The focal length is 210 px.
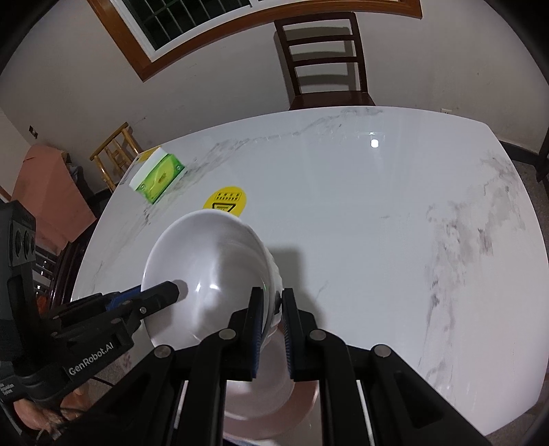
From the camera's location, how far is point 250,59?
0.765m

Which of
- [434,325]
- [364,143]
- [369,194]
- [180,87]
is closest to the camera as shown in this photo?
[434,325]

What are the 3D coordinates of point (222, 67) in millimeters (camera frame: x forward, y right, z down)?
(807, -249, -881)

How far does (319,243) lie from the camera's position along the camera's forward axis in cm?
29.9

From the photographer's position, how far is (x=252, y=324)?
86mm

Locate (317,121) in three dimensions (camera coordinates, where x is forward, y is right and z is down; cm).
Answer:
(44.4, 11.3, -28.0)

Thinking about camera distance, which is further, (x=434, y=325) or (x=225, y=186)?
(x=225, y=186)

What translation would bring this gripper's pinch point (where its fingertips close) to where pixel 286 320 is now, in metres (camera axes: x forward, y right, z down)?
(-0.038, 0.006, 0.002)

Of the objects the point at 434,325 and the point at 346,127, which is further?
the point at 346,127

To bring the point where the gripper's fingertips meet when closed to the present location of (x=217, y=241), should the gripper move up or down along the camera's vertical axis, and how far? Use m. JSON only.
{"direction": "up", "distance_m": 0.033}

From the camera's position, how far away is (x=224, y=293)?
17.6 cm

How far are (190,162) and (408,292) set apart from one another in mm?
570

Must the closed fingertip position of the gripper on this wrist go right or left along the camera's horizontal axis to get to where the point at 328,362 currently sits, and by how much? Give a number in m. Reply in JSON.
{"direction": "right", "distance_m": 0.019}

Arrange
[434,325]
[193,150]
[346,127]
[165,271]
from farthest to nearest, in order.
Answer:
[193,150] → [346,127] → [434,325] → [165,271]

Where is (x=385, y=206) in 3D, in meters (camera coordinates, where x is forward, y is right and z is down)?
(0.291, 0.178, -0.049)

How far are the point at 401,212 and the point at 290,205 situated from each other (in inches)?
7.15

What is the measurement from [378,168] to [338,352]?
1.155 ft

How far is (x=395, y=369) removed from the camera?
0.175ft

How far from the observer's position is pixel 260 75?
84.8 centimetres

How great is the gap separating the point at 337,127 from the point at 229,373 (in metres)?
0.484

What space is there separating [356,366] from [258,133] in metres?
0.526

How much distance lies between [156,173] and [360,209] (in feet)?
1.550

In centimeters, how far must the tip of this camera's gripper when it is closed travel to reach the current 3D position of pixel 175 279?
9.1

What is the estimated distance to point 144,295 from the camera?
0.419ft

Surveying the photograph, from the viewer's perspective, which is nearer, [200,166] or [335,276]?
[335,276]

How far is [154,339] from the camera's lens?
0.128m

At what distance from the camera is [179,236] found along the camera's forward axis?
15.9 cm
